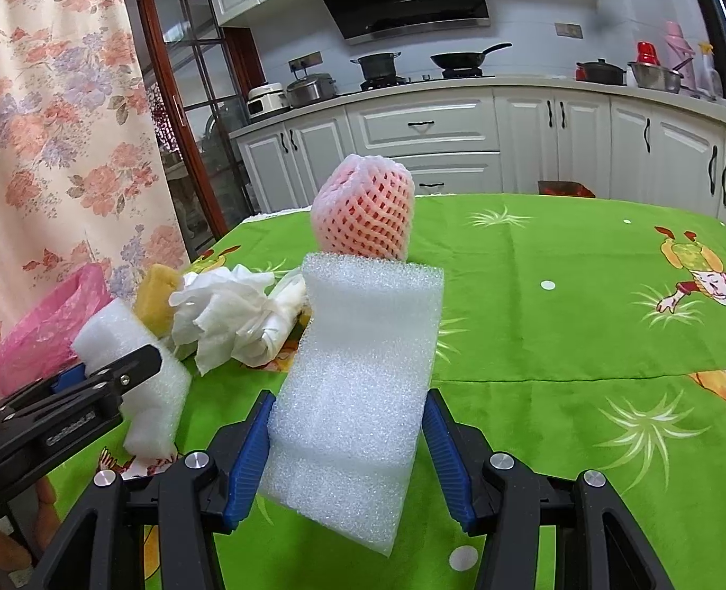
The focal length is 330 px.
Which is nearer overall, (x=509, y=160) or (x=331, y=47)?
(x=509, y=160)

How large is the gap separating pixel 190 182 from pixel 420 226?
6.309 feet

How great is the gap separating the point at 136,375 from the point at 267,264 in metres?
0.232

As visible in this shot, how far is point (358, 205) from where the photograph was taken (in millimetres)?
227

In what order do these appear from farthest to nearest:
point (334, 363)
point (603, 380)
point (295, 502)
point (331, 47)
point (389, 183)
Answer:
1. point (331, 47)
2. point (389, 183)
3. point (603, 380)
4. point (334, 363)
5. point (295, 502)

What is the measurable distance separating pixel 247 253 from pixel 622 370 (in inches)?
16.13

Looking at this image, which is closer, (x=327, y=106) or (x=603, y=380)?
(x=603, y=380)

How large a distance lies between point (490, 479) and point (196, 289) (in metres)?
0.193

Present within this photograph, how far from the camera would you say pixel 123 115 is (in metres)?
0.513

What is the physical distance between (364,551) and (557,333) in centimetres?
16.8

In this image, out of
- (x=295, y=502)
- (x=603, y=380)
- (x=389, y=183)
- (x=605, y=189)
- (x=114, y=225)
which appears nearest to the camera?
(x=295, y=502)

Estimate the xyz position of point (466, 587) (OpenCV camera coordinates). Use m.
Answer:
(0.043, 0.114, 0.085)

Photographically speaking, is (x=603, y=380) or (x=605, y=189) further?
(x=605, y=189)

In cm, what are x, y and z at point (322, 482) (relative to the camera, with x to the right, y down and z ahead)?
(-1.3, 6.3, 9.7)

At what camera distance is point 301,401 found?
0.112m

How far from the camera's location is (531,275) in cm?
23.8

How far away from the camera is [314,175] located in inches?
70.24

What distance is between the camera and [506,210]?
13.58 inches

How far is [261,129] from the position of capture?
5.559 feet

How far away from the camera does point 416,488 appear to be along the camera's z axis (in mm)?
129

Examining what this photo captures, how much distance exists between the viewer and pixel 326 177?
177.0 cm

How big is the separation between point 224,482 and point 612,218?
0.418 meters

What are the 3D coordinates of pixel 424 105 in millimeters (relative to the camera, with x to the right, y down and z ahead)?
(299, -913, 1362)
